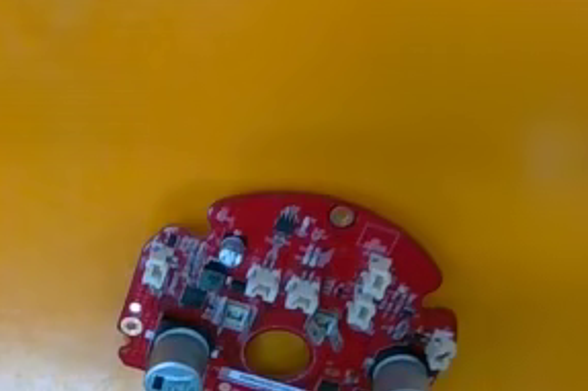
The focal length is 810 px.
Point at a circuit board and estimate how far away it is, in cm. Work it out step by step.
Location: (353, 289)
Opposite edges: (119, 320), (453, 320)
Span in pixels = 453 − 119 = 334 px
True span ≈ 9.3 cm
Depth = focal length × true span / span in pixels = 810 × 9.3 / 334 = 22.6 cm
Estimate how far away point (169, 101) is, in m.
0.210
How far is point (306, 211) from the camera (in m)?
0.210
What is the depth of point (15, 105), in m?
0.209
